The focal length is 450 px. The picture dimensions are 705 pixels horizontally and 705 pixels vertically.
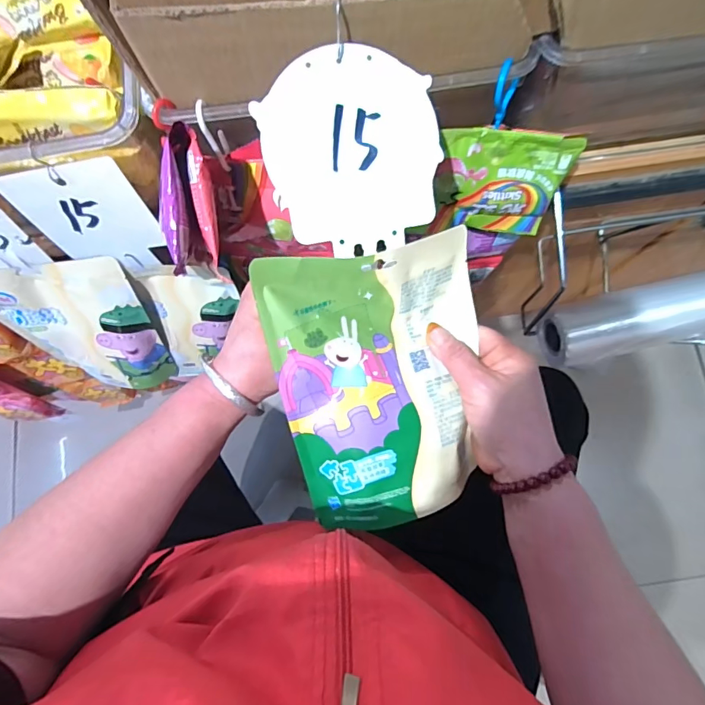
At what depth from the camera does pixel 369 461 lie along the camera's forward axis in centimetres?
31.5

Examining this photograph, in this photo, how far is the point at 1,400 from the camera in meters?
0.669

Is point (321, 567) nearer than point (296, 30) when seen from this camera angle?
Yes

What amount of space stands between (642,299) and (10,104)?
607mm

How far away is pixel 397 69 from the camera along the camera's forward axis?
293mm

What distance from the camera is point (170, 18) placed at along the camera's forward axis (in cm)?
26.8

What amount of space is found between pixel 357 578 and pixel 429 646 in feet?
0.150

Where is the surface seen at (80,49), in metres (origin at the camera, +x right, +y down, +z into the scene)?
(-0.213, -0.237, 0.350)

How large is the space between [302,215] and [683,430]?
109.0cm

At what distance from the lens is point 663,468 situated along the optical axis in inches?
38.88

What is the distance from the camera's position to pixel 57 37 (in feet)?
1.157

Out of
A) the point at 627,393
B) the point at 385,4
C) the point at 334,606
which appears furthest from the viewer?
the point at 627,393

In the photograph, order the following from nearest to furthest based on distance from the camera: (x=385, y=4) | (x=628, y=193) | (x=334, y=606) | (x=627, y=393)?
(x=334, y=606) → (x=385, y=4) → (x=628, y=193) → (x=627, y=393)

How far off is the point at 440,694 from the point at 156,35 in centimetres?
38.0

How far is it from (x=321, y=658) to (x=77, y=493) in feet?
0.639

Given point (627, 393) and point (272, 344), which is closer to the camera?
point (272, 344)

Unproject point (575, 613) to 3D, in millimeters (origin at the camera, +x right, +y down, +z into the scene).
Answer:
(143, 167, 286)

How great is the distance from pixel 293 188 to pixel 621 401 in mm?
986

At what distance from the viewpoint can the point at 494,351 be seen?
338mm

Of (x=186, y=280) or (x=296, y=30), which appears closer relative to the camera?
(x=296, y=30)

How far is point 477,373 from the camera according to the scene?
31.5 centimetres

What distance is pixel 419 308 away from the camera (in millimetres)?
343

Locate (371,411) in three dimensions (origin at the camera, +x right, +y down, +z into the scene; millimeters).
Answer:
(14, 42, 314)
